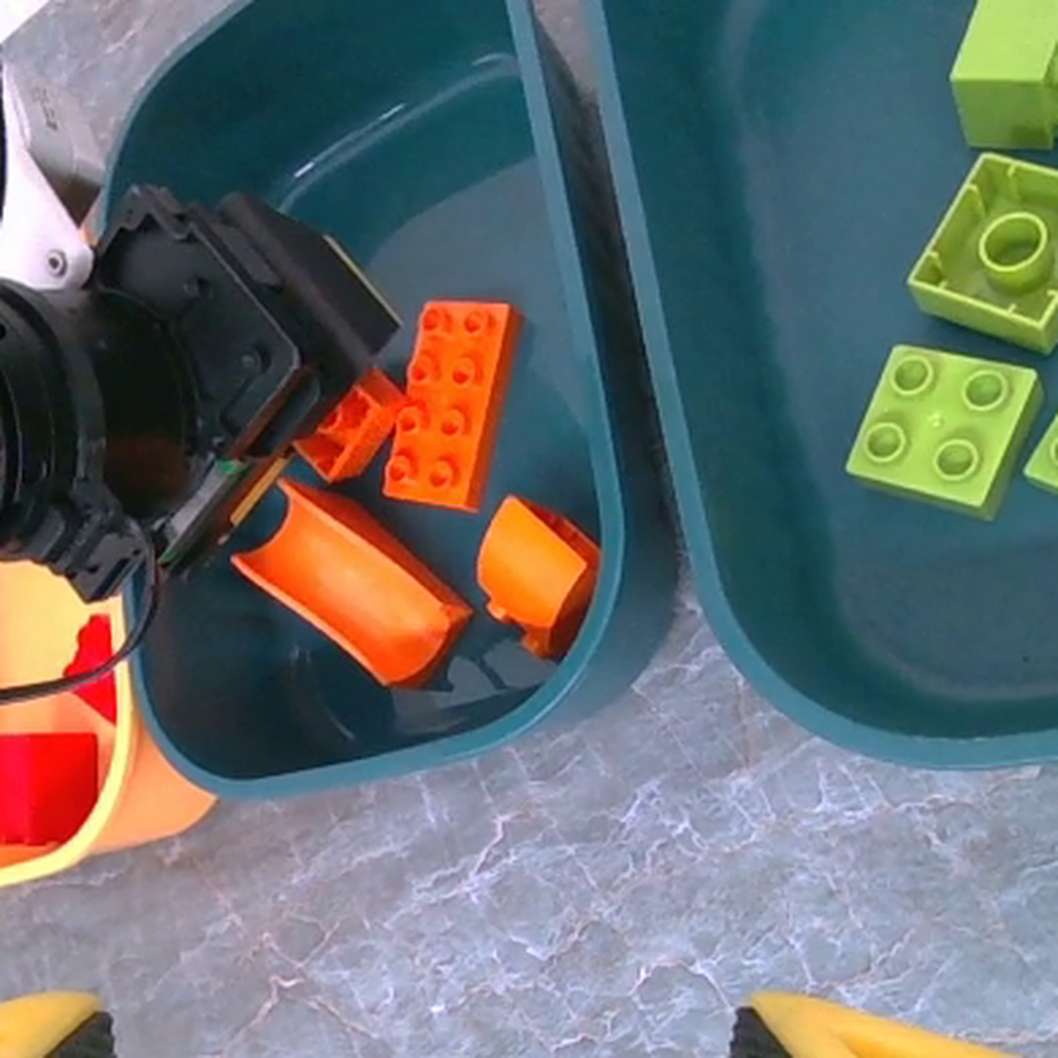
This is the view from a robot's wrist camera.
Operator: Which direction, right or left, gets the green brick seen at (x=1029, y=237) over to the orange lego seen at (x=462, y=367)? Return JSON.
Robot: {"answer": "left"}
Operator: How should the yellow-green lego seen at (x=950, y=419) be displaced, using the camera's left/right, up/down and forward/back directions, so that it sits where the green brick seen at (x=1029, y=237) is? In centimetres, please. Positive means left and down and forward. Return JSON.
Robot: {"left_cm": -1.5, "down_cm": -3.9, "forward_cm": -0.6}
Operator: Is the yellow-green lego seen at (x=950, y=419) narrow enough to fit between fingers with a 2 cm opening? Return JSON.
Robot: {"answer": false}
